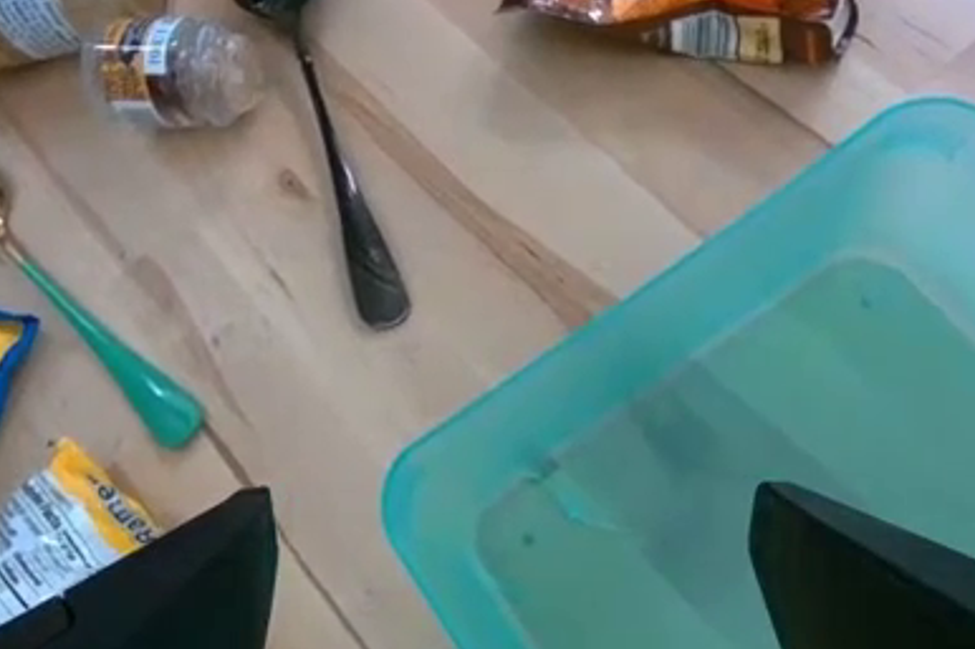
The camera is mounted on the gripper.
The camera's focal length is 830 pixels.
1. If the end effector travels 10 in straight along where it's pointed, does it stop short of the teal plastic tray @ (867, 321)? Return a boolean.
False
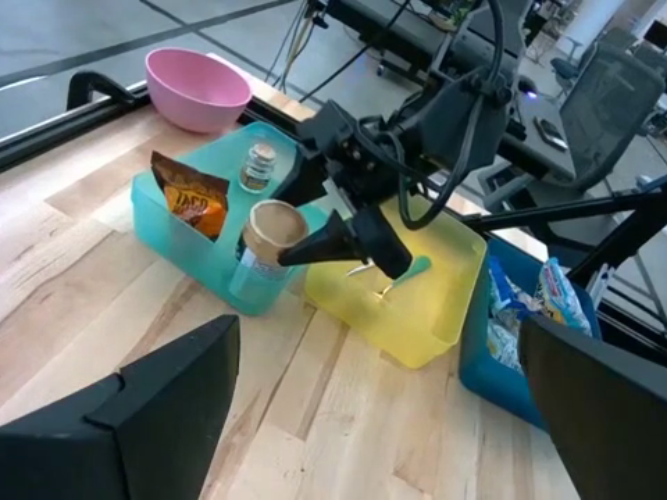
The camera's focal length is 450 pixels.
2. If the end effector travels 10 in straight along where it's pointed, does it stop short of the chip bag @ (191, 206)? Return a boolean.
True
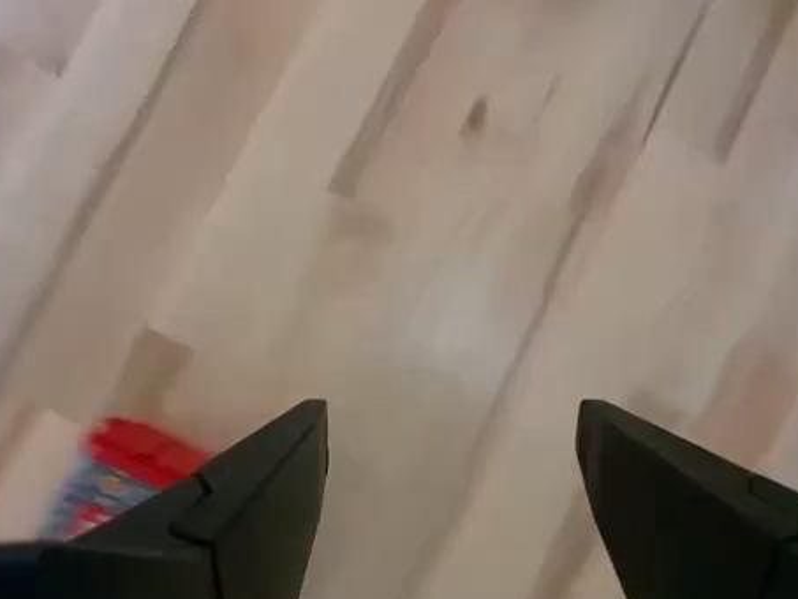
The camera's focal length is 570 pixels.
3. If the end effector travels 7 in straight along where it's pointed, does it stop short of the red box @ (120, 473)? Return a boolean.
False
